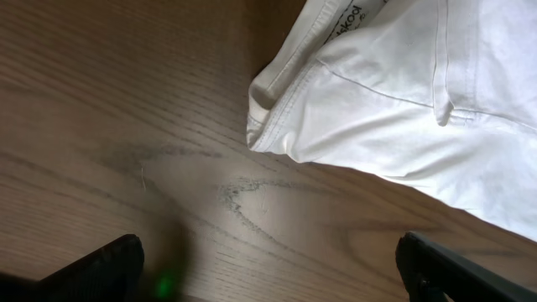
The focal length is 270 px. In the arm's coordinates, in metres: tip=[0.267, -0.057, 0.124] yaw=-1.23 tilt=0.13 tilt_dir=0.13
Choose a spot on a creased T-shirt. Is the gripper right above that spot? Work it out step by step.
Creased T-shirt: pixel (394, 89)
Going straight down, the gripper lands at: (264, 142)
Error right in the image: about 0.094 m
Error up in the image: about 0.042 m
Image right, in the arm's axes = (cos(yaw), sin(yaw)) = (cos(-1.23), sin(-1.23)) = (0.334, -0.942)
Image up, in the arm's axes = (-sin(yaw), cos(yaw)) = (0.942, 0.334)
Move = error right * image right + error up * image up = 0.094 * (0.334, -0.942) + 0.042 * (0.942, 0.334) = (0.071, -0.075) m
New position = tip + move = (0.267, -0.057) + (0.071, -0.075) = (0.338, -0.132) m
Length of the move = sqrt(0.071^2 + (-0.075)^2) = 0.103 m
Lined up (within 0.02 m)? 0.103 >= 0.02, so no
